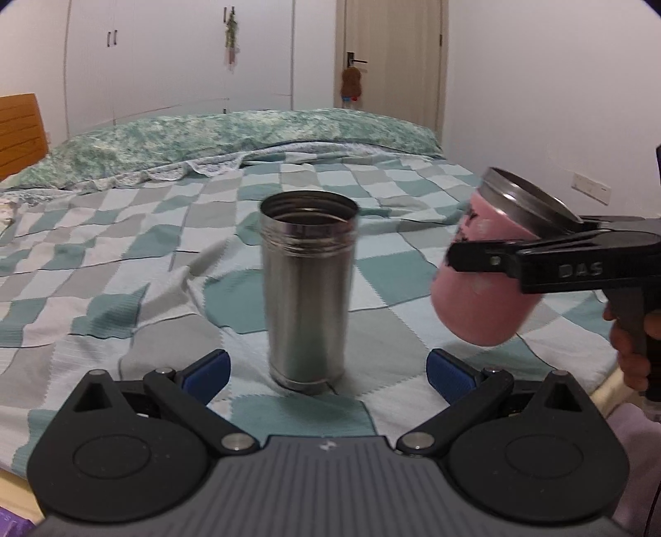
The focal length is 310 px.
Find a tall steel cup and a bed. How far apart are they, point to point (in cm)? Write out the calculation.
Tall steel cup: at (306, 289), depth ≈ 18.4 cm
Bed: at (123, 264), depth ≈ 40.2 cm
Offset in the image plane ≈ 30.8 cm
Depth offset = 40.2 − 18.4 = 21.8 cm
Distance = √(offset in the image plane² + depth offset²) = √(30.8² + 21.8²) = 37.7 cm
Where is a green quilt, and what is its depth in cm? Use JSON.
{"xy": [248, 136], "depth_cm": 91.1}
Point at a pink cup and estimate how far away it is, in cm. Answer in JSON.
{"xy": [485, 284], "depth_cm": 17.5}
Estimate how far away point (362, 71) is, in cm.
186.8
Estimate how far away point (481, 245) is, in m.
0.161
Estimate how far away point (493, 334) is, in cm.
19.0
